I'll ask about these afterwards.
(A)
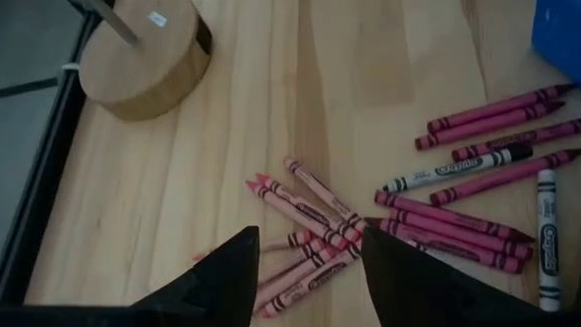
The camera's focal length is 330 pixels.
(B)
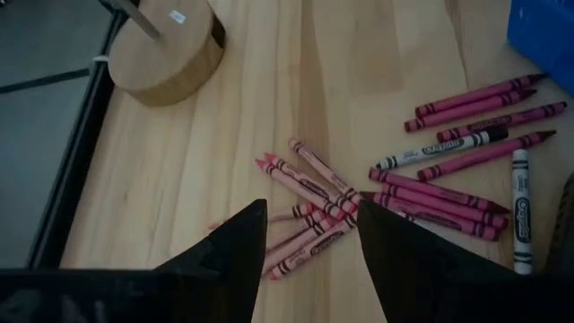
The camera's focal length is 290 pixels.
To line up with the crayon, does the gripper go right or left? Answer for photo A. Right.
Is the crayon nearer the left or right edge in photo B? Right.
